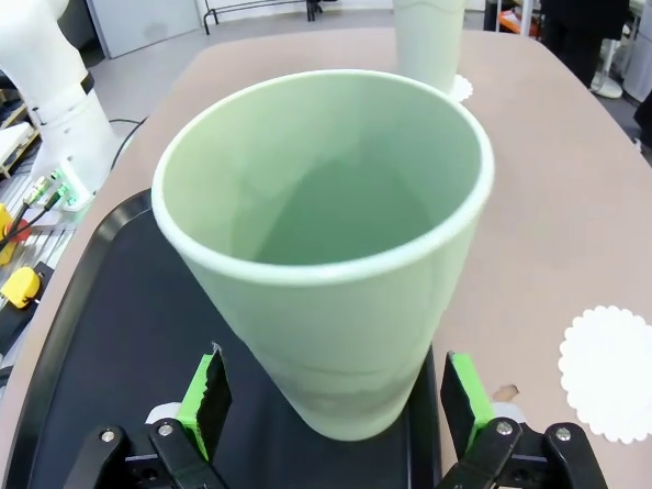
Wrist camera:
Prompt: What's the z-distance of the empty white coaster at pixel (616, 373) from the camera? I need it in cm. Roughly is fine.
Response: Approximately 19 centimetres.

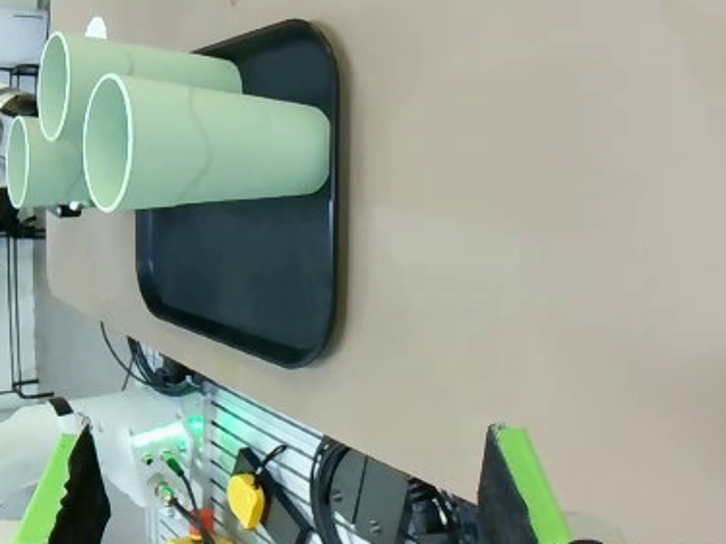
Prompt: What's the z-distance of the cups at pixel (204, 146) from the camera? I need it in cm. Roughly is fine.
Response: Approximately 41 centimetres.

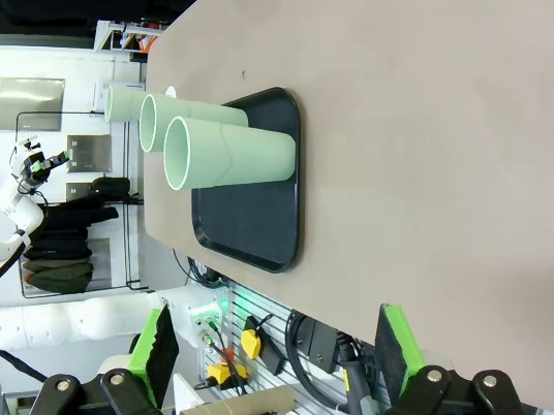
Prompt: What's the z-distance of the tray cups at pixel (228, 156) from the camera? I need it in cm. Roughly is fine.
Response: Approximately 42 centimetres.

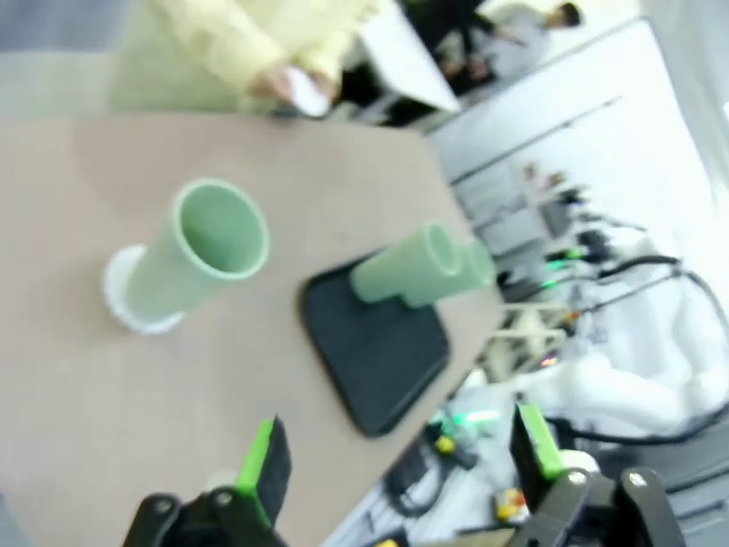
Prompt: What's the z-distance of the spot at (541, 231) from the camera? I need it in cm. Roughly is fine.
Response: Approximately 214 centimetres.

